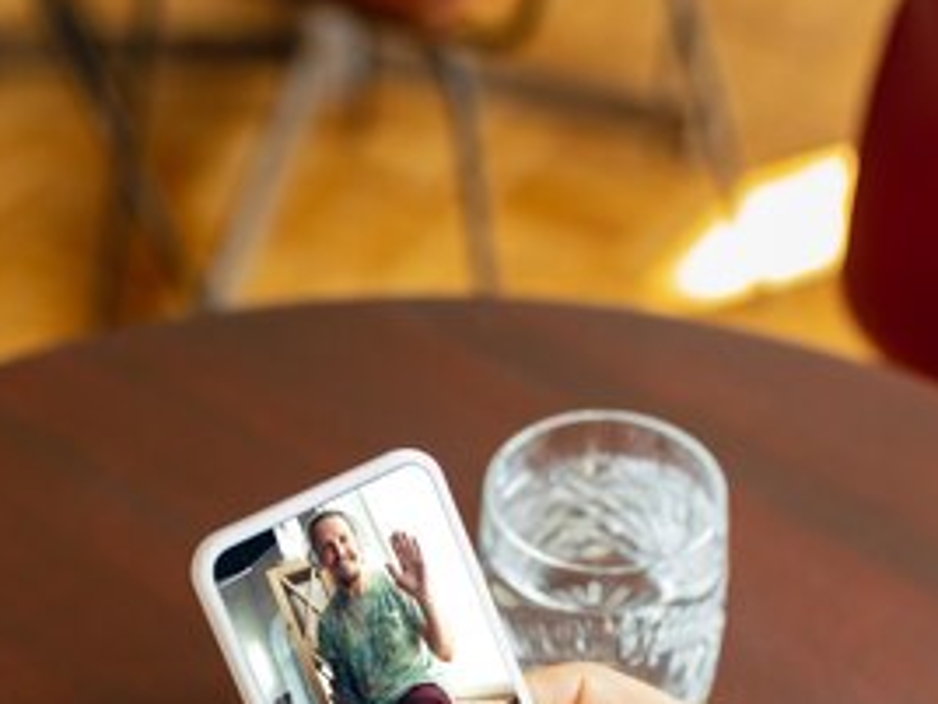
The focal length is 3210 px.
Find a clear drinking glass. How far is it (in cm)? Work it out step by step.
Position in the image: (610, 548)
Edges: (540, 425), (701, 702)
Span in pixels = sqrt((701 - 540)^2 + (702 - 425)^2) = 320 px
True span ≈ 9.1 cm
Depth = focal length * true span / span in pixels = 3210 * 9.1 / 320 = 91.3 cm
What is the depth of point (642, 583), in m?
0.878
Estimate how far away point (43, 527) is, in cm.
95.7
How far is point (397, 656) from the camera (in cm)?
81.2
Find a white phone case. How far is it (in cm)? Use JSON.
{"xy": [320, 695], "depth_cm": 80.7}
